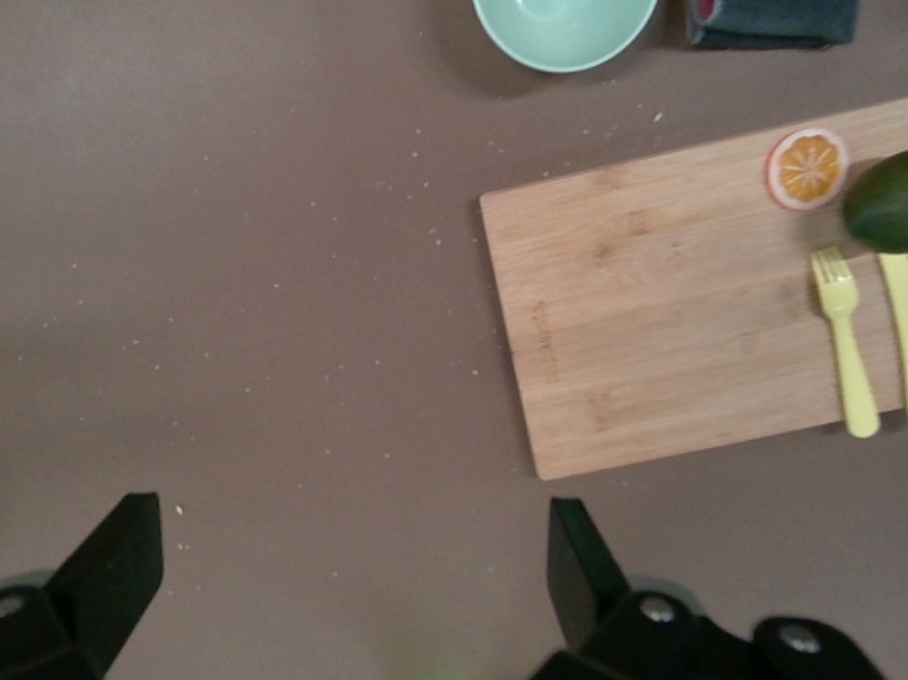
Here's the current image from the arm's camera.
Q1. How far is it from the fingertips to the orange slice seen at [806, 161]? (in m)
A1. 0.448 m.

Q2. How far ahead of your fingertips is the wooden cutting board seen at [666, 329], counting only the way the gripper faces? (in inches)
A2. 13.2 in.

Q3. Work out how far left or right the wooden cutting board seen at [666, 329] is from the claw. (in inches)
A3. 8.4 in to the right.

